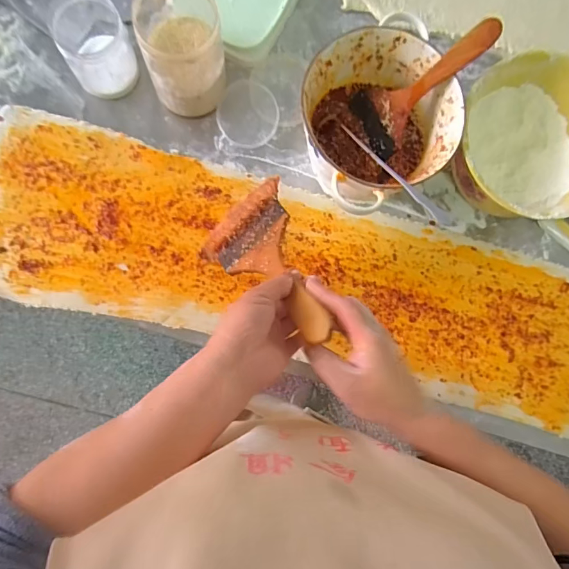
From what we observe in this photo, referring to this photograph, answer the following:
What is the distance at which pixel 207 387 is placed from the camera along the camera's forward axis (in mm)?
316

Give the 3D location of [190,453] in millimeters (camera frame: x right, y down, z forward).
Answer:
(-71, 129, 296)

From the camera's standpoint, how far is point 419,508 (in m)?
0.225

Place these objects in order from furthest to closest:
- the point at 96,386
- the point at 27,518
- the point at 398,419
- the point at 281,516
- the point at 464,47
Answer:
1. the point at 96,386
2. the point at 464,47
3. the point at 398,419
4. the point at 27,518
5. the point at 281,516

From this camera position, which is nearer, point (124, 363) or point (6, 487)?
point (6, 487)

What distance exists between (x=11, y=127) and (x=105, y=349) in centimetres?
83.9

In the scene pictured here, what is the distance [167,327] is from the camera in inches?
21.68

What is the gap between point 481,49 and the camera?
0.517 meters

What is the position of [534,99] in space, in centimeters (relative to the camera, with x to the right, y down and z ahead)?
(34.1, -24.7, 60.9)

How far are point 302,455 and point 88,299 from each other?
39.9 centimetres

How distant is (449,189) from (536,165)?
12.4cm

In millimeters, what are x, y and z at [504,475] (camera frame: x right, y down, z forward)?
(176, 155, 317)

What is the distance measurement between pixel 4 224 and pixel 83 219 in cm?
10.0

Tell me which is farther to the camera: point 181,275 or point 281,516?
point 181,275

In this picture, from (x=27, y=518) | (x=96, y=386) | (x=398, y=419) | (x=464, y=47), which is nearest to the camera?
(x=27, y=518)

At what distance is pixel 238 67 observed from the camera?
0.626 metres

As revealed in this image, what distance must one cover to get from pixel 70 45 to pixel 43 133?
0.407 feet

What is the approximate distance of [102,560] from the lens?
0.174 m

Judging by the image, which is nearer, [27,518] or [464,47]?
[27,518]

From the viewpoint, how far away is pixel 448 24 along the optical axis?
2.158ft

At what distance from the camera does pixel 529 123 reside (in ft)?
2.041

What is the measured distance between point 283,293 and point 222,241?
0.128 m

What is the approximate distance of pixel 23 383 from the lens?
122.5 cm
